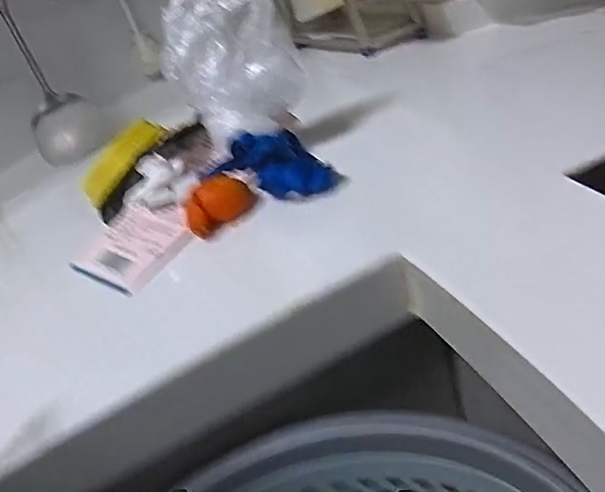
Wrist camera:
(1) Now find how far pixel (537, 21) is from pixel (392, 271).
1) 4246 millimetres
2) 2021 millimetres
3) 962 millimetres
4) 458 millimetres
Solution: 4)
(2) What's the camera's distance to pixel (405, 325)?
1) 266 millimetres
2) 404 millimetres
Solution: 1)
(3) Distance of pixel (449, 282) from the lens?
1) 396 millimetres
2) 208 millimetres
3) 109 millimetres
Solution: 2)
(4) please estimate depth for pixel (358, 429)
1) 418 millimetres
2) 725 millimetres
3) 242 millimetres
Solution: 3)
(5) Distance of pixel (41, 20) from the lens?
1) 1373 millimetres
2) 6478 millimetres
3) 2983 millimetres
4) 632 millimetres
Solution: 4)
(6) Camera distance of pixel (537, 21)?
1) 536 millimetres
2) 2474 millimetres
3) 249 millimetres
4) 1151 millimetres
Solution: 1)
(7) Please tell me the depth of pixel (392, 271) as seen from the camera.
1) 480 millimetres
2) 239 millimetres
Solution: 2)
